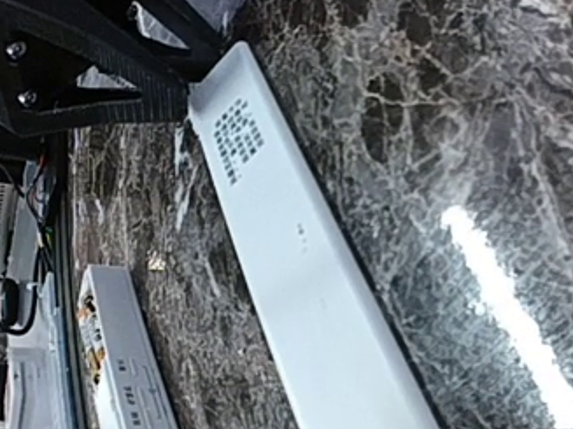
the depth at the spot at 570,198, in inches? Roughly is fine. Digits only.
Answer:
3
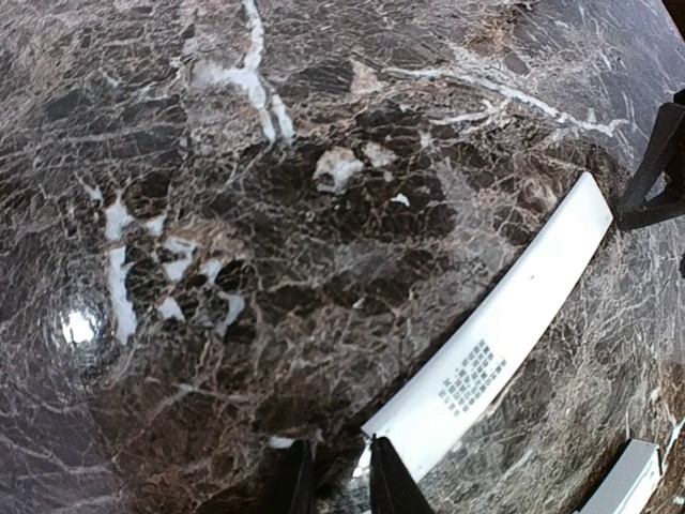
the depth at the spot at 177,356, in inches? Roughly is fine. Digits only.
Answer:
4
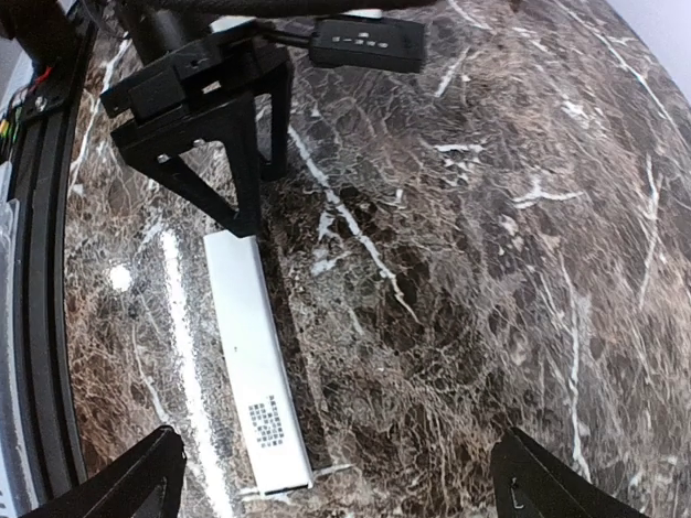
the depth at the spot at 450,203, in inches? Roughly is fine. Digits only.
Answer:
10
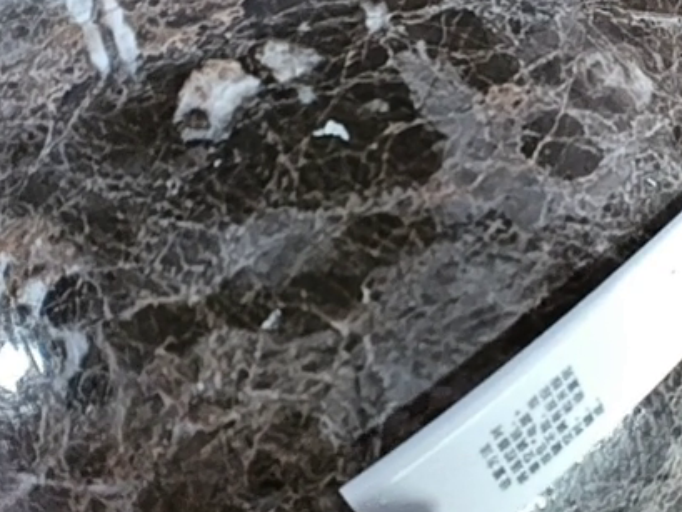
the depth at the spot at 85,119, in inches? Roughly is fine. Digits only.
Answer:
4
